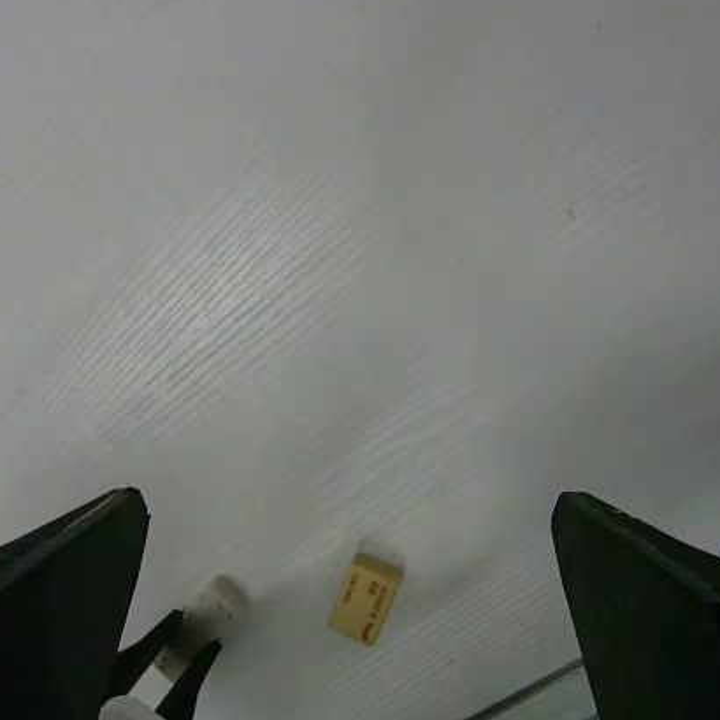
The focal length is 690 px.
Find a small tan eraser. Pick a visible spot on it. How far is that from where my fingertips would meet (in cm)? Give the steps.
Where the fingertips would meet: pixel (345, 506), depth ≈ 14.9 cm
Small tan eraser: pixel (369, 589), depth ≈ 28.0 cm
Forward = object depth - fingertip depth = 28.0 - 14.9 = 13.1 cm
Right of the fingertips ≈ 1.0 cm
Down from the fingertips ≈ 5.2 cm
Distance = √(forward² + right² + down²) = √(13.1² + 1.0² + 5.2²) = 14.1 cm
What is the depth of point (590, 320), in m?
0.247
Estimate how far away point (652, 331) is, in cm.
24.2
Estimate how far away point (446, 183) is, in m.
0.254
